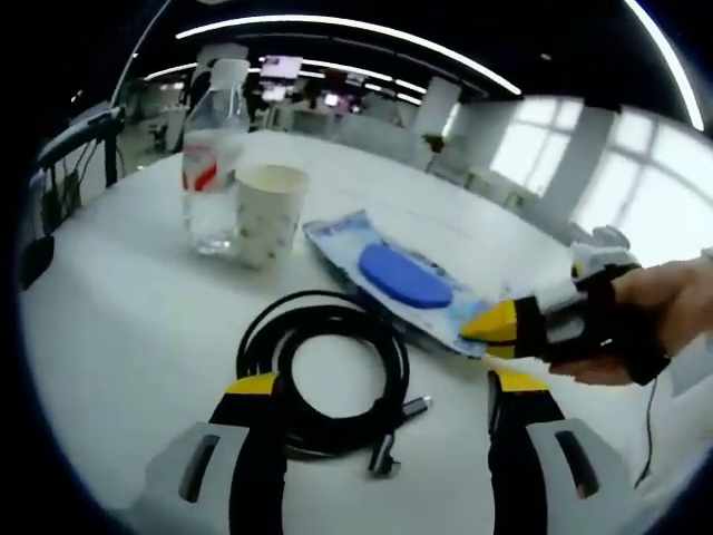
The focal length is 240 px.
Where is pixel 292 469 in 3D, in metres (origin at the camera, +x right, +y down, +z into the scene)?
(-0.047, 0.104, 0.088)

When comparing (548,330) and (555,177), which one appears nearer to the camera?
(548,330)

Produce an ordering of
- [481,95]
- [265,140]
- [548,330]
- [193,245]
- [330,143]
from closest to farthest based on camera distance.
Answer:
[548,330]
[193,245]
[265,140]
[330,143]
[481,95]

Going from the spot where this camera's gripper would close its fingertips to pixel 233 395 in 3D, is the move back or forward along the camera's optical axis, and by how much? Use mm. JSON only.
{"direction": "back", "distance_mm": 47}

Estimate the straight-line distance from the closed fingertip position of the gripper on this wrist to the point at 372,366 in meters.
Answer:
0.042

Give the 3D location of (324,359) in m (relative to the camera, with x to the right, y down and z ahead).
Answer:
(-0.039, 0.059, 0.154)

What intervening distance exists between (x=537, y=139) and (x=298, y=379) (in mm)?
4094

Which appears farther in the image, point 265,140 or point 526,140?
point 526,140

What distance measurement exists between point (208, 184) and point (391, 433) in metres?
0.220

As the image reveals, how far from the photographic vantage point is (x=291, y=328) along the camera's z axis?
15.6 centimetres

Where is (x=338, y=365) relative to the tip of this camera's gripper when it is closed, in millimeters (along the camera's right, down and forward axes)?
(-27, 12, 30)

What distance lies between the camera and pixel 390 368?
5.90 inches

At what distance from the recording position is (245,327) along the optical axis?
148 mm

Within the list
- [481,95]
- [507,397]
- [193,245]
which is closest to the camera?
[507,397]

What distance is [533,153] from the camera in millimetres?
2704

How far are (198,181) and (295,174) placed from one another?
0.091 m

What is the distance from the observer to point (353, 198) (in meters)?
0.412

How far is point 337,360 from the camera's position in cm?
15.7

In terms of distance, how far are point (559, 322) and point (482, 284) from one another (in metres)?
0.186

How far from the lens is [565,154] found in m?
2.106

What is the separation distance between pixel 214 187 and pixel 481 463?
0.293 meters

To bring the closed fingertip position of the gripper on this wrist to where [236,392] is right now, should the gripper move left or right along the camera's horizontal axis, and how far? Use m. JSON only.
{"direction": "left", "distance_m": 0.060}

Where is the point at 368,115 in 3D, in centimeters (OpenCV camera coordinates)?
(-13.6, -173.7, 216.1)

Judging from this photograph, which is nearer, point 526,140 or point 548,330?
point 548,330

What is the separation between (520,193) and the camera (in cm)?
278.4

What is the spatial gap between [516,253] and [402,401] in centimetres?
52.0

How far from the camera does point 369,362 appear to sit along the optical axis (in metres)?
0.165
